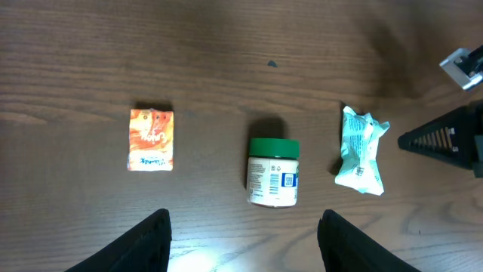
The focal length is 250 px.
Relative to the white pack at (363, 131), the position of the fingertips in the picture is lower.
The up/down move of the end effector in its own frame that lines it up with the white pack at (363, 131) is 8.8 centimeters down.
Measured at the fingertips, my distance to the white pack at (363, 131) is 34.5 centimeters.
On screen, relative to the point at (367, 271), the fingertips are higher.
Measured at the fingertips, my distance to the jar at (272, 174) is 20.5 centimeters.
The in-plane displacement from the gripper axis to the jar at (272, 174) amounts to 3.6 centimeters right and 10.0 centimeters down.
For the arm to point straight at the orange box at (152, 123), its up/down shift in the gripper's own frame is 4.5 centimeters down.
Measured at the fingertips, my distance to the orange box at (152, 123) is 23.7 centimeters.
